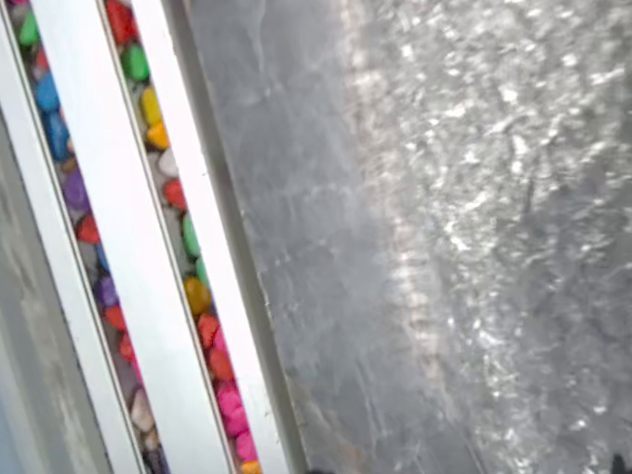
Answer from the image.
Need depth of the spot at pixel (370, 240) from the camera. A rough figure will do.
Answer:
Roughly 6 inches.
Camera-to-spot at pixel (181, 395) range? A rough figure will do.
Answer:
About 8 inches from the camera.
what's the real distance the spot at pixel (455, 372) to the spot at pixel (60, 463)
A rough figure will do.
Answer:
Approximately 5 inches.
